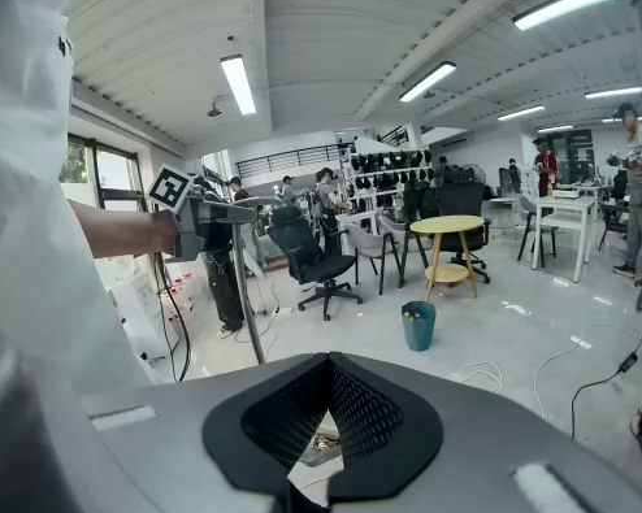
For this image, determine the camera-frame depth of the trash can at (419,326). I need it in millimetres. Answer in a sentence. From where the picture was taken, the trash can at (419,326) is about 1082 mm away.
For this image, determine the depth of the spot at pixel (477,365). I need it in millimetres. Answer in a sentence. From where the picture was taken, the spot at pixel (477,365) is about 866 mm away.
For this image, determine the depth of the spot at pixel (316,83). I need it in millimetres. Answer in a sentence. From where the picture was taken, the spot at pixel (316,83) is about 2291 mm away.
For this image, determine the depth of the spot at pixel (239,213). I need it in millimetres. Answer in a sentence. From where the picture was taken, the spot at pixel (239,213) is about 339 mm away.
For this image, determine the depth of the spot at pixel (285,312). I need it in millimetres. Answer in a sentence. From where the picture was taken, the spot at pixel (285,312) is about 2030 mm away.
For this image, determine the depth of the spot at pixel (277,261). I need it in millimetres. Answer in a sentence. From where the picture was taken, the spot at pixel (277,261) is about 3570 mm away.
